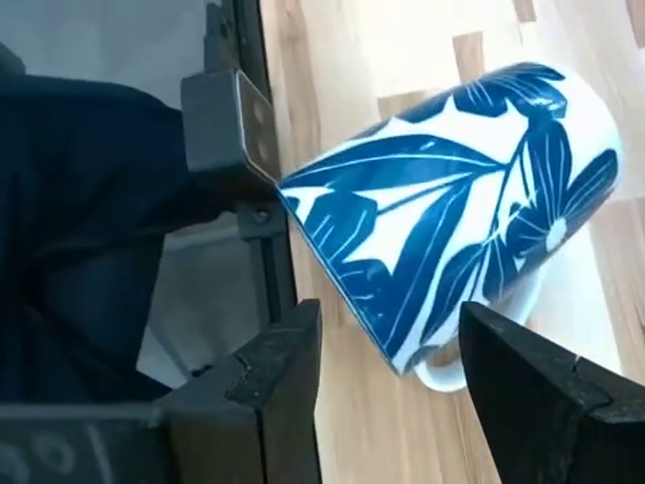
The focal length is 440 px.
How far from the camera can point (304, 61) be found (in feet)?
0.81

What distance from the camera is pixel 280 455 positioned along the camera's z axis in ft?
0.23

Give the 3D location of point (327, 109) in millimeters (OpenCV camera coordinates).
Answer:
(3, -73, 239)

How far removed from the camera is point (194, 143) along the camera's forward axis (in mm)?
183

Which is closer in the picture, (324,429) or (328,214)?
(328,214)

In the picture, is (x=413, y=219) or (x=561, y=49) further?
(x=561, y=49)

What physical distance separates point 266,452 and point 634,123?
0.23 m

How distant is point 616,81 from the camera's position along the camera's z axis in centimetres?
20.8

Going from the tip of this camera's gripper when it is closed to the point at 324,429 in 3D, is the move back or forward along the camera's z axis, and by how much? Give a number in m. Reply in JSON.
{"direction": "forward", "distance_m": 0.099}

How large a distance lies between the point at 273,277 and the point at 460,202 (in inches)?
5.06

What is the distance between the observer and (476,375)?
0.09 metres

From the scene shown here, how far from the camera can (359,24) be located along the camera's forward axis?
24.4 cm

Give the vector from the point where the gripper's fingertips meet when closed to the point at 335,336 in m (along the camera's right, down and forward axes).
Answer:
(-0.012, 0.027, 0.105)

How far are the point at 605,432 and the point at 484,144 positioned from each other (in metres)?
0.09

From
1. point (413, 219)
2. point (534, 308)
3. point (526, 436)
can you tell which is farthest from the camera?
point (534, 308)

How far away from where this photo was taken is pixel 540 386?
2.56 inches

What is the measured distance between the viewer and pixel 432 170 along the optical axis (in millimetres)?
118

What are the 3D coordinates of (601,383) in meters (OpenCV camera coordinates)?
(0.041, 0.021, 0.061)

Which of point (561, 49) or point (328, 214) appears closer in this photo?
point (328, 214)

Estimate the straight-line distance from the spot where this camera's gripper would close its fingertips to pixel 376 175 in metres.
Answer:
0.04

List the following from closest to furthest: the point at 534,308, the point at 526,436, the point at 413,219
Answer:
1. the point at 526,436
2. the point at 413,219
3. the point at 534,308

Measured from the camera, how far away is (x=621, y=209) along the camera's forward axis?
19.8 centimetres

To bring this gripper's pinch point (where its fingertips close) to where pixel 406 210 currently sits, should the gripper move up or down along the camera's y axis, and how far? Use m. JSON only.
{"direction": "up", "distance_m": 0.028}

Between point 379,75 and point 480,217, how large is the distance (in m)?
0.15

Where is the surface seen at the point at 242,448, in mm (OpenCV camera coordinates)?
(-10, 25, 53)

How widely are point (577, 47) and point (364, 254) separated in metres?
0.19

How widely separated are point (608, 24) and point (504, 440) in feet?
0.76
